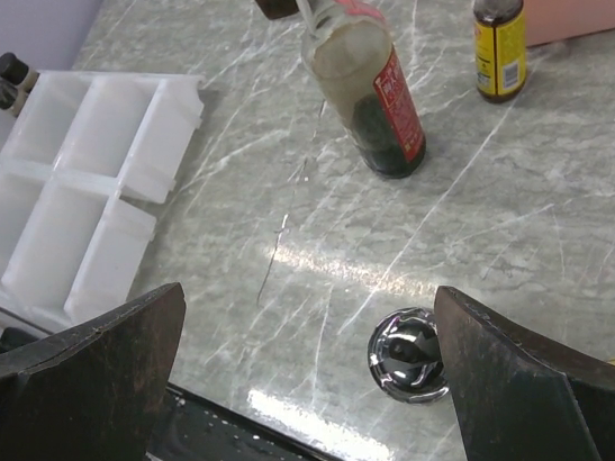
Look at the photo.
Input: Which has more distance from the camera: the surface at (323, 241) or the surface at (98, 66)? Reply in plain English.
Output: It's the surface at (98, 66).
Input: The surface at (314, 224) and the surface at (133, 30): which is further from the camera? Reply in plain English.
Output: I'd go with the surface at (133, 30).
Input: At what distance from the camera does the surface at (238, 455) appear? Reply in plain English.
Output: It's 41.9 centimetres away.
